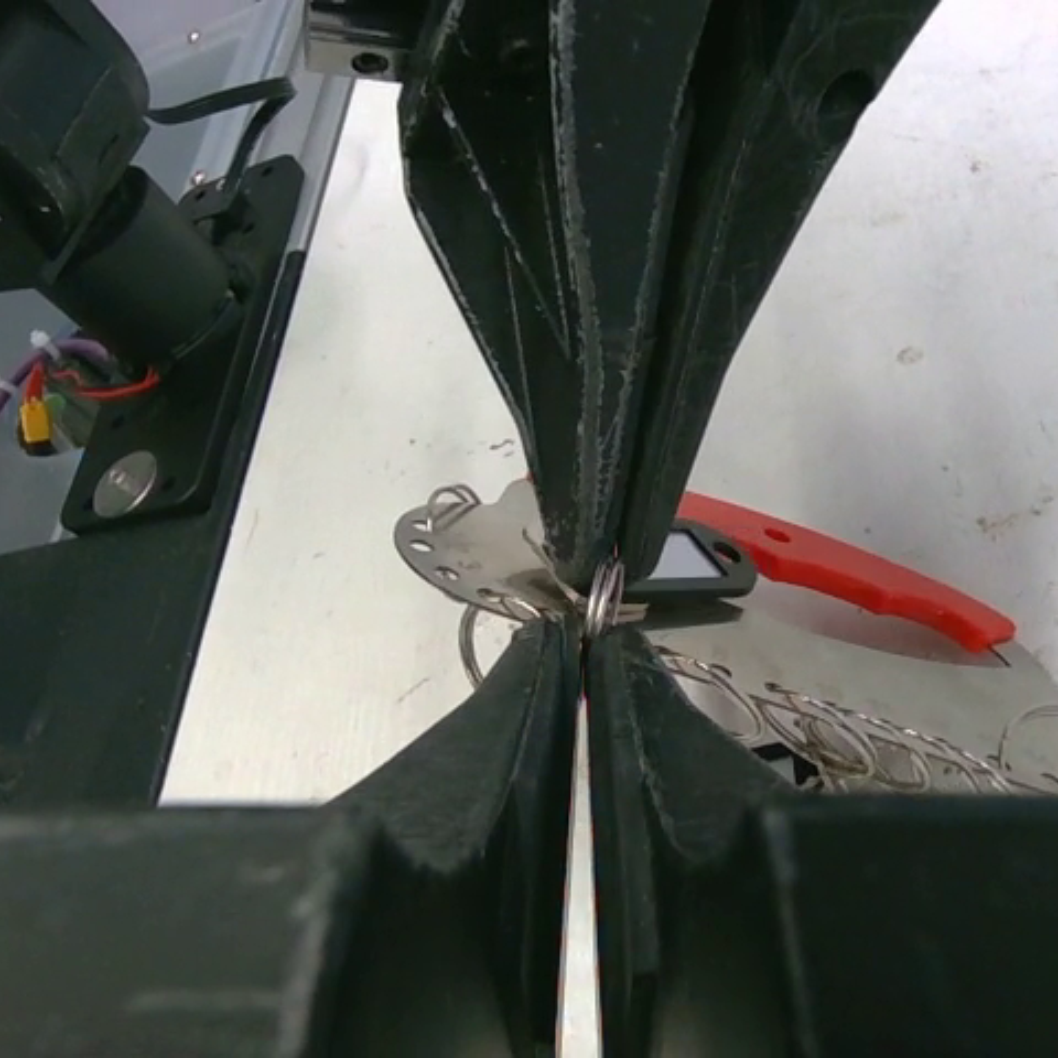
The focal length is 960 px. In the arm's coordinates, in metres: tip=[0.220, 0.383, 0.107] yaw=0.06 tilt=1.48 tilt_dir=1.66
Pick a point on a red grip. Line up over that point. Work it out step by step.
Red grip: pixel (805, 560)
Where the gripper would land: (582, 644)
Offset right in the picture ≈ 0.029 m
Offset up in the picture ≈ 0.043 m
Picture right, in the arm's axes = (cos(yaw), sin(yaw)) = (cos(0.06), sin(0.06)) = (0.998, 0.060)
Picture up, in the arm's axes = (-sin(yaw), cos(yaw)) = (-0.060, 0.998)
Move = offset right × picture right + offset up × picture up = 0.029 × (0.998, 0.060) + 0.043 × (-0.060, 0.998) = (0.026, 0.045) m
Target = tip + move = (0.220, 0.383) + (0.026, 0.045) = (0.246, 0.428) m
Distance to move = √(0.026² + 0.045²) = 0.052 m
Lined up before moving (within 0.02 m)? 0.052 ≥ 0.02, so no
